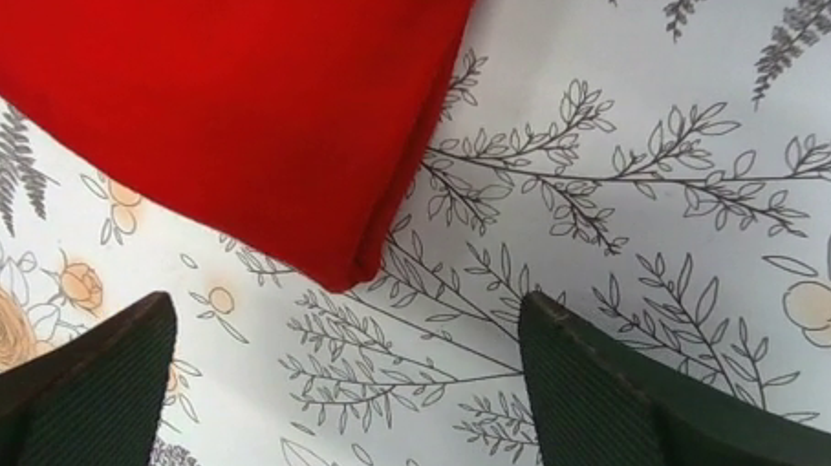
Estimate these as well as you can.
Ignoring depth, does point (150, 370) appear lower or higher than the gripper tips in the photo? lower
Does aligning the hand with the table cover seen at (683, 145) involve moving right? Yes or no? yes
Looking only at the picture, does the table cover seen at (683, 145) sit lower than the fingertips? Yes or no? no
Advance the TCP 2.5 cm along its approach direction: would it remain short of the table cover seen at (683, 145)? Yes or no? no
